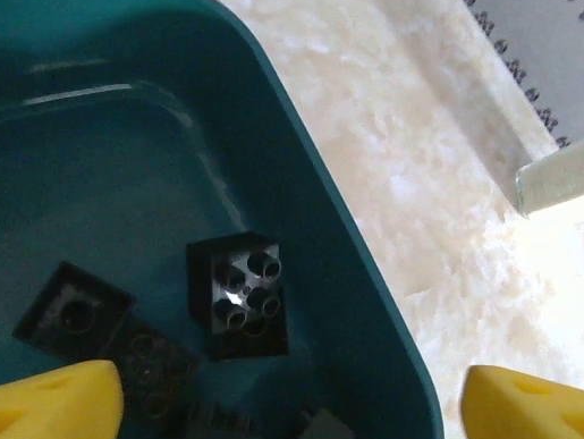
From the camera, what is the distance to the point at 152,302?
200 mm

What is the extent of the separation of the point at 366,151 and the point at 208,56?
0.13m

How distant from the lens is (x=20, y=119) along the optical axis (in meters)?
0.20

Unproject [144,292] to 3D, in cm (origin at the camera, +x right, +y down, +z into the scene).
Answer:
(-6.6, 3.3, 20.0)

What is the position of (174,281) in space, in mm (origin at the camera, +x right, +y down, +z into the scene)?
(-55, 29, 207)

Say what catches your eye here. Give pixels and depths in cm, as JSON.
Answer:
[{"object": "dark teal tray", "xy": [306, 208], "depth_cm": 19.2}]

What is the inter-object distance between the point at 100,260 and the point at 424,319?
18.6 centimetres

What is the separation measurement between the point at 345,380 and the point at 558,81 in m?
0.39

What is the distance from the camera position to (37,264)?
0.605ft

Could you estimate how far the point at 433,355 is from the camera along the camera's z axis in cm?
26.4

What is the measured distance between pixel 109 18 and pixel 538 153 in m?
0.34

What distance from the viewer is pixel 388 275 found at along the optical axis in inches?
10.52

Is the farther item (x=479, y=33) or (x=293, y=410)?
(x=479, y=33)

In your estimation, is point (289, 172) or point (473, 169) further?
point (473, 169)

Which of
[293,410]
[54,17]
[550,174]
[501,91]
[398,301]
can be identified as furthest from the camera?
[501,91]

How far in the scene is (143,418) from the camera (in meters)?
0.17

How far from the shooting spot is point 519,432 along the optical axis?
0.238 feet

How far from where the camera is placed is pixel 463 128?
0.34m
